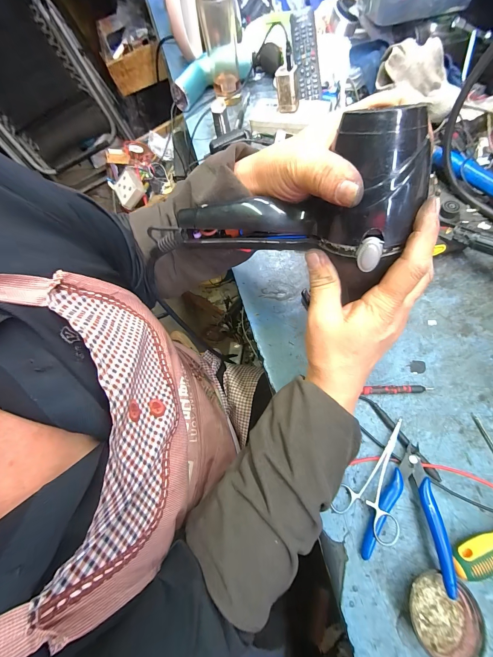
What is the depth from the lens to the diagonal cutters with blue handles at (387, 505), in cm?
27.0
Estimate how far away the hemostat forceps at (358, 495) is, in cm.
28.7
